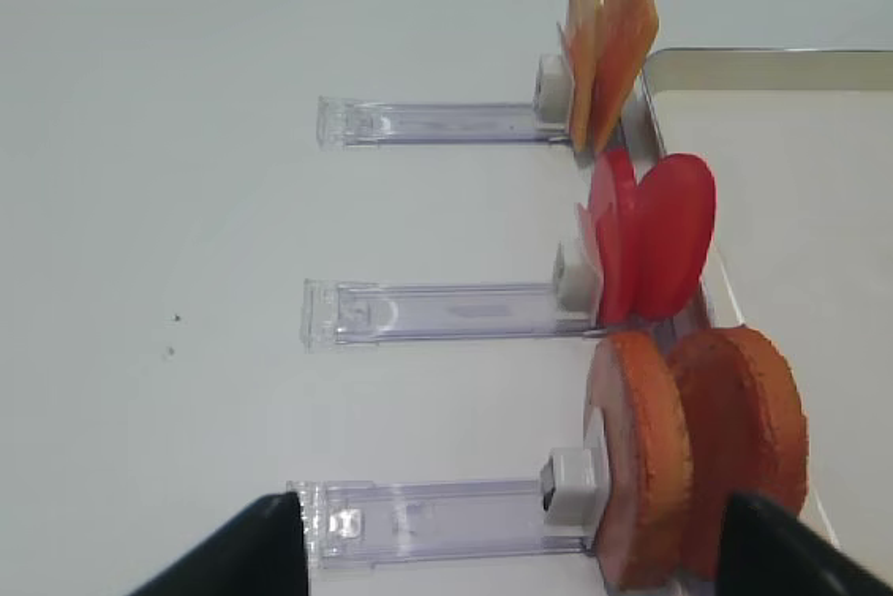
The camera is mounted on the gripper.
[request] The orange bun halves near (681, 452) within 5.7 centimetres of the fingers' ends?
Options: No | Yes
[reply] No
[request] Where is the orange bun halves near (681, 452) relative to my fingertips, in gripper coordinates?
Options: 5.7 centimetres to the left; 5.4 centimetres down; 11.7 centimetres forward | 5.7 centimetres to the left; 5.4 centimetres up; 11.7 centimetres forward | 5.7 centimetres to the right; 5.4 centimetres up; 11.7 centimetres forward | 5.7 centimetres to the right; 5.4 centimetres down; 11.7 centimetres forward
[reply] 5.7 centimetres to the right; 5.4 centimetres down; 11.7 centimetres forward
